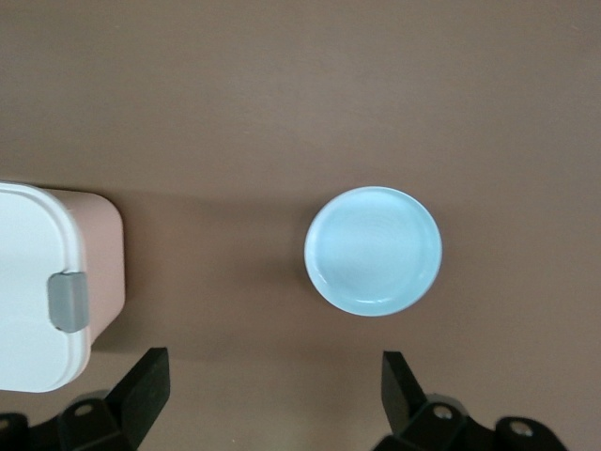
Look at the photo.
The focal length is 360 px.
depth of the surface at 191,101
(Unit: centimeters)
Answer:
48.3 centimeters.
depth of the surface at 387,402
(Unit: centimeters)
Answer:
14.9 centimeters.
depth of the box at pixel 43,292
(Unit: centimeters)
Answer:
37.7 centimeters.
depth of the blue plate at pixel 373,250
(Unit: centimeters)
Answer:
51.0 centimeters.
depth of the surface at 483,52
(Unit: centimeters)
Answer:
45.3 centimeters.
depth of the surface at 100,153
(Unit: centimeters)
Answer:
50.4 centimeters.
